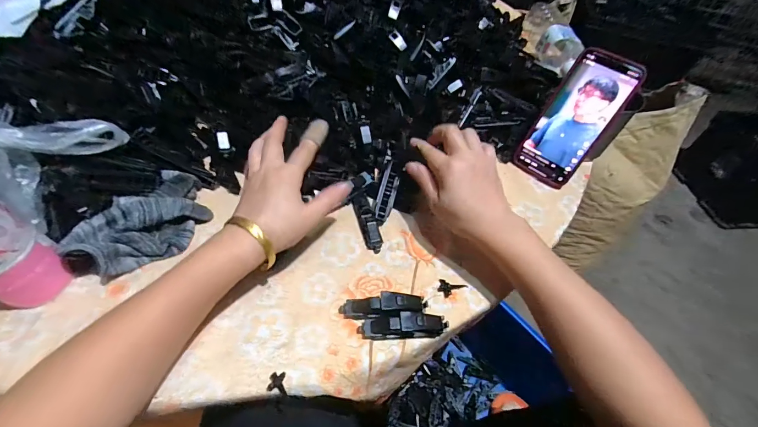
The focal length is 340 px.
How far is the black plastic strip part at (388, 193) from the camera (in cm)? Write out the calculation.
Endpoints: (393, 162), (378, 223)
Real size: about 7.2 cm
Size in the image = sqrt((393 - 378)^2 + (223 - 162)^2) = 63 px
Depth = focal length * real size / size in the image = 340 * 7.2 / 63 = 38.9 cm
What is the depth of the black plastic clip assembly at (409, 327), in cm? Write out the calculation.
Endpoints: (360, 327), (447, 323)
Real size: about 8.1 cm
Size in the image = sqrt((447 - 360)^2 + (327 - 323)^2) = 87 px
Depth = focal length * real size / size in the image = 340 * 8.1 / 87 = 31.7 cm
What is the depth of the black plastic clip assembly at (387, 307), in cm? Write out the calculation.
Endpoints: (339, 309), (423, 299)
Real size: about 8.1 cm
Size in the image = sqrt((423 - 339)^2 + (309 - 299)^2) = 85 px
Depth = focal length * real size / size in the image = 340 * 8.1 / 85 = 32.4 cm
